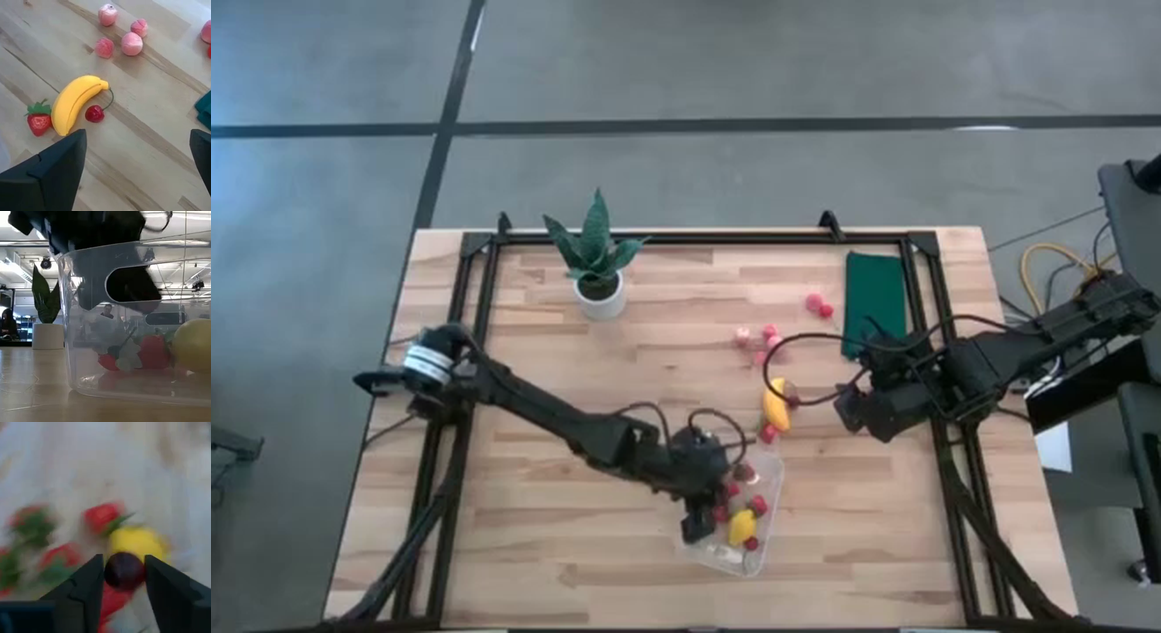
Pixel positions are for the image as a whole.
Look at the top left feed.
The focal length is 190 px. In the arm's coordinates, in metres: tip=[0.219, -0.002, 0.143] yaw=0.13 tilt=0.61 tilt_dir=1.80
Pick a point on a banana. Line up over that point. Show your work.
Banana: pixel (77, 102)
Spot straight below the gripper: (142, 146)
Error right in the image ≈ -0.086 m
Error up in the image ≈ 0.056 m
Image right, in the arm's axes = (cos(yaw), sin(yaw)) = (cos(0.13), sin(0.13)) = (0.992, 0.130)
Image up, in the arm's axes = (-sin(yaw), cos(yaw)) = (-0.130, 0.992)
Move = error right * image right + error up * image up = -0.086 * (0.992, 0.130) + 0.056 * (-0.130, 0.992) = (-0.093, 0.044) m
Goal = tip + move = (0.219, -0.002) + (-0.093, 0.044) = (0.126, 0.042) m
Length of the move = sqrt((-0.093)^2 + 0.044^2) = 0.103 m
Lined up before the move (within 0.02 m)? 0.103 >= 0.02, so no
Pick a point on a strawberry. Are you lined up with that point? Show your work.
Strawberry: pixel (40, 119)
Spot straight below the gripper: (142, 146)
Error right in the image ≈ -0.133 m
Error up in the image ≈ 0.033 m
Image right, in the arm's axes = (cos(yaw), sin(yaw)) = (cos(0.13), sin(0.13)) = (0.992, 0.130)
Image up, in the arm's axes = (-sin(yaw), cos(yaw)) = (-0.130, 0.992)
Move = error right * image right + error up * image up = -0.133 * (0.992, 0.130) + 0.033 * (-0.130, 0.992) = (-0.136, 0.015) m
Goal = tip + move = (0.219, -0.002) + (-0.136, 0.015) = (0.083, 0.013) m
Length of the move = sqrt((-0.136)^2 + 0.015^2) = 0.137 m
Lined up (within 0.02 m)? 0.137 >= 0.02, so no
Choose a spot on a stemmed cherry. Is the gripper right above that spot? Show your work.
Stemmed cherry: pixel (95, 113)
Spot straight below the gripper: (142, 146)
Error right in the image ≈ -0.062 m
Error up in the image ≈ 0.043 m
Image right, in the arm's axes = (cos(yaw), sin(yaw)) = (cos(0.13), sin(0.13)) = (0.992, 0.130)
Image up, in the arm's axes = (-sin(yaw), cos(yaw)) = (-0.130, 0.992)
Move = error right * image right + error up * image up = -0.062 * (0.992, 0.130) + 0.043 * (-0.130, 0.992) = (-0.067, 0.035) m
Goal = tip + move = (0.219, -0.002) + (-0.067, 0.035) = (0.152, 0.033) m
Length of the move = sqrt((-0.067)^2 + 0.035^2) = 0.076 m
Lined up (within 0.02 m)? 0.076 >= 0.02, so no
